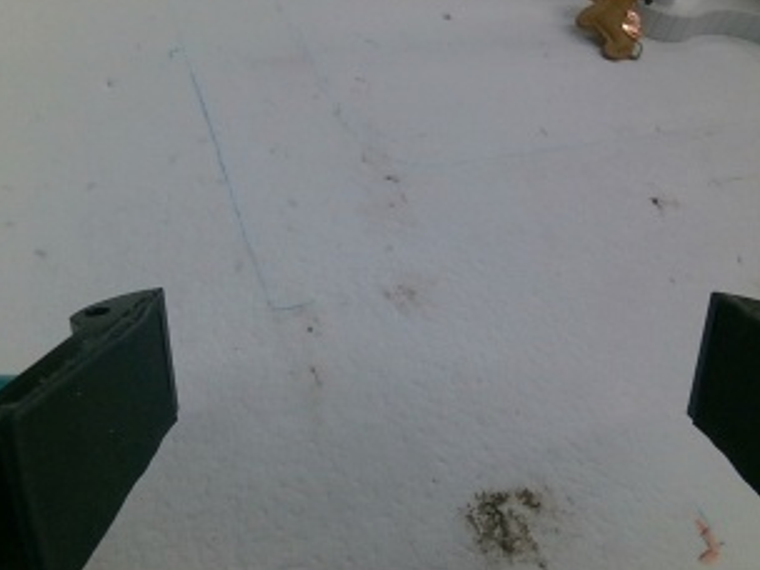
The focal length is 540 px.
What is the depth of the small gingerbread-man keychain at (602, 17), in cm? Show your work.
Real size ≈ 3.6 cm
Edge pixels: (579, 15), (641, 22)
Size in pixels = sqrt((641 - 579)^2 + (22 - 15)^2) = 62 px
Depth = focal length * real size / size in pixels = 540 * 3.6 / 62 = 31.4 cm
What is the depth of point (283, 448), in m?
0.142
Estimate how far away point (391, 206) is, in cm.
20.3
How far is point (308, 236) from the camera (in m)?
0.187
